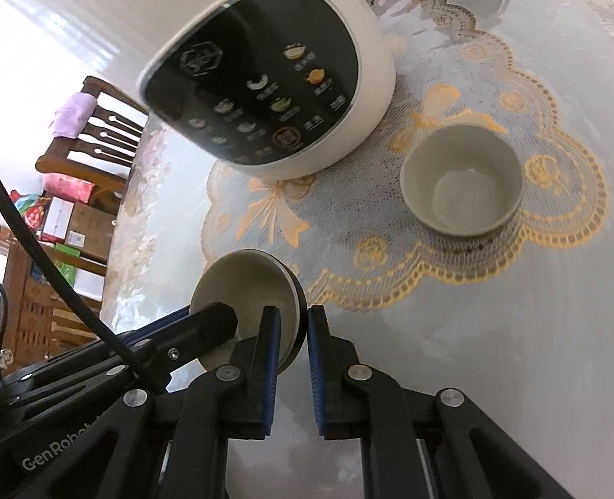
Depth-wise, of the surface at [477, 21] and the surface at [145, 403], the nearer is the surface at [145, 403].
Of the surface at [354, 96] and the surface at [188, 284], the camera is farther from the surface at [188, 284].
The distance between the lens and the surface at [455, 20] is 18 centimeters.
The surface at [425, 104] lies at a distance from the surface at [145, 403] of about 22 centimeters.
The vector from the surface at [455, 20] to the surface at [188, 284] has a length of 34 centimeters.
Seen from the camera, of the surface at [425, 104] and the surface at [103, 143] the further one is the surface at [103, 143].
